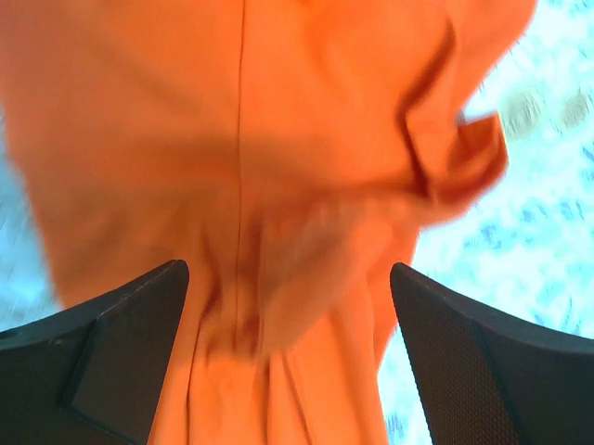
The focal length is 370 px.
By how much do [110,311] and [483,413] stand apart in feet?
0.29

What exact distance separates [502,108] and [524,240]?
97 millimetres

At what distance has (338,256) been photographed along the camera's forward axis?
18.6cm

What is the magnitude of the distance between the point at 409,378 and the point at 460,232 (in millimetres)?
112

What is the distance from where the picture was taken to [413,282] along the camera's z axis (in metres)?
0.12

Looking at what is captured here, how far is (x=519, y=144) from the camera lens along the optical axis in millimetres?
208

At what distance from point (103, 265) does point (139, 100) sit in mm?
73

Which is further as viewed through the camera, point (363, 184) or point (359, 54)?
point (363, 184)

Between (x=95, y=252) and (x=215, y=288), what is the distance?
0.06 meters

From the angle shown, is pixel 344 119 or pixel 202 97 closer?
pixel 202 97

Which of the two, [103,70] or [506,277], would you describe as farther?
[506,277]

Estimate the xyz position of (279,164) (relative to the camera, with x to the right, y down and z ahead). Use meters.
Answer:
(-0.005, -0.028, 0.169)

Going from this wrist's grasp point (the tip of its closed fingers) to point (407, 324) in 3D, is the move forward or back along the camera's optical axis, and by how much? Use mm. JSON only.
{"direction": "back", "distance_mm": 23}

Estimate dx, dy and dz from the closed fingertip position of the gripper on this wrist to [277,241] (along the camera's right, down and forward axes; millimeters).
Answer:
(-5, -10, 31)

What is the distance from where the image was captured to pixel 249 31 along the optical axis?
0.14 meters

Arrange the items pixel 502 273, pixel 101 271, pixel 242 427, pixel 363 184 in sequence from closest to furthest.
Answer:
1. pixel 101 271
2. pixel 363 184
3. pixel 242 427
4. pixel 502 273

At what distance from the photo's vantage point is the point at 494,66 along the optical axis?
18.3 cm

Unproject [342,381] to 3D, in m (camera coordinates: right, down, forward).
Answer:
(0.031, 0.090, 0.210)

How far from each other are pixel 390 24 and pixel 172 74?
96 millimetres

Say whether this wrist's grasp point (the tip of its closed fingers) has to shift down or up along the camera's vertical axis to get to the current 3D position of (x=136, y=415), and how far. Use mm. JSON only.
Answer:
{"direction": "down", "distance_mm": 36}

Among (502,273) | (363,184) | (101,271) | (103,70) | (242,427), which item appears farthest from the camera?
(502,273)

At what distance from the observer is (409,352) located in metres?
0.12

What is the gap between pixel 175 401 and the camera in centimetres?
18.7

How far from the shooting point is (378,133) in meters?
0.18

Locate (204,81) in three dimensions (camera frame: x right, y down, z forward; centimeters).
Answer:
(-3.4, -5.8, 14.5)

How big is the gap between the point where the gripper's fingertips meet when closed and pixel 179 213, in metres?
0.06

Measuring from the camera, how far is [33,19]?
0.394 ft
